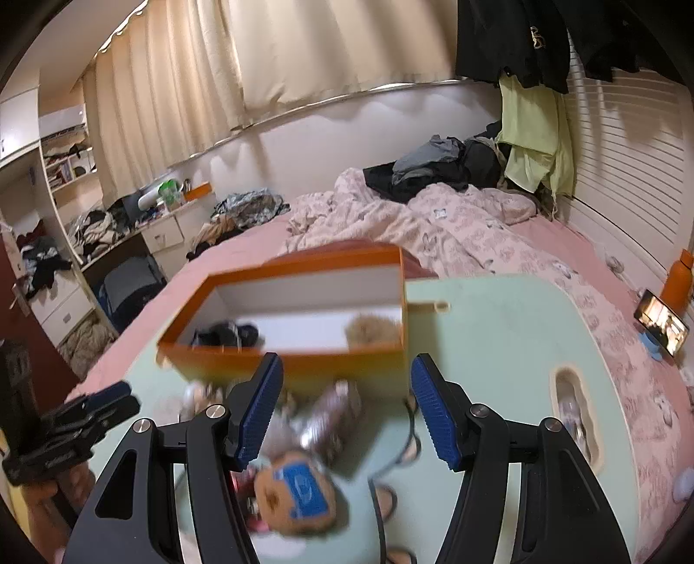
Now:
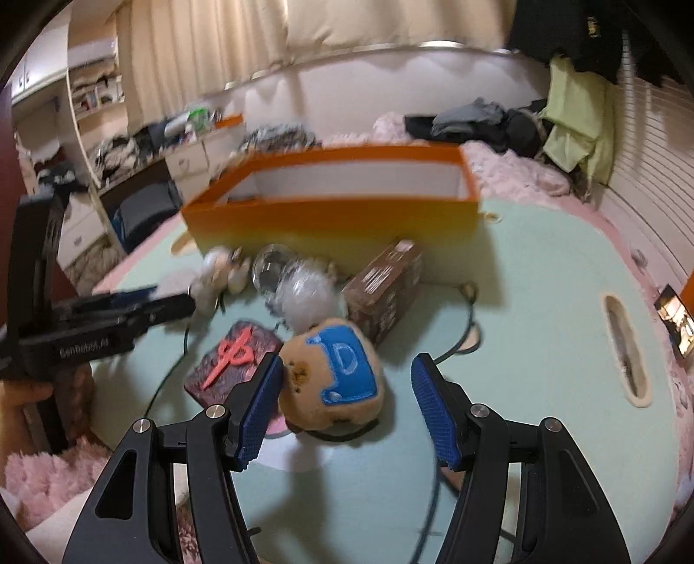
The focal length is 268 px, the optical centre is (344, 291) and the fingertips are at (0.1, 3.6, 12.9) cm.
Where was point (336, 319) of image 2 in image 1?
[292, 456]
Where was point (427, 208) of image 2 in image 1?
[360, 357]
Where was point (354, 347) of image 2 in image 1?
[306, 480]
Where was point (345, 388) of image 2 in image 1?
[306, 510]
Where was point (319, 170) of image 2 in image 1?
[276, 283]
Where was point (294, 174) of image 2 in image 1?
[253, 287]
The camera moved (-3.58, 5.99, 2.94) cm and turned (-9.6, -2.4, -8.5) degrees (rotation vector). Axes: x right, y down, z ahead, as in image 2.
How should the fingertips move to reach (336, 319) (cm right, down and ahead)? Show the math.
In image 1: (292, 456)
Lens distortion: too large to triangulate
Depth ≈ 13.2 cm
Right of the camera = (x - centre x) * depth / focal length = (336 - 344) * 13.2 / 268 = -0.4 cm
Down from the camera = (y - centre y) * depth / focal length = (319 - 291) * 13.2 / 268 = 1.4 cm
From the fingertips = (right, down, depth) - fingertips = (-0.4, 1.4, 13.2) - (0.1, 3.6, 12.9) = (-0.5, -2.2, 0.3) cm
Between the fingers? no
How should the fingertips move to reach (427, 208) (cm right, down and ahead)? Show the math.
In image 1: (360, 357)
Lens distortion: small
Without the rotation = (360, 357) rotated by (9.6, 2.4, 8.5) degrees = (364, 314)
Shift in y = 314 - 208 = 106 px
Pixels from centre = 314 - 291 = 23 px
Depth = (focal length * move down - pixels from centre * move ahead) / shift = (268 * 5.99 - 23 * 2.94) / 106 = (1605.32 - 67.62) / 106 = 1537.7 / 106 = 14.5 cm
Right of the camera ≈ 4.8 cm
Down from the camera ≈ -4.8 cm
From the fingertips = (right, down, depth) - fingertips = (4.8, -4.8, 14.5) - (0.1, 3.6, 12.9) = (4.7, -8.4, 1.6) cm
Between the fingers? no
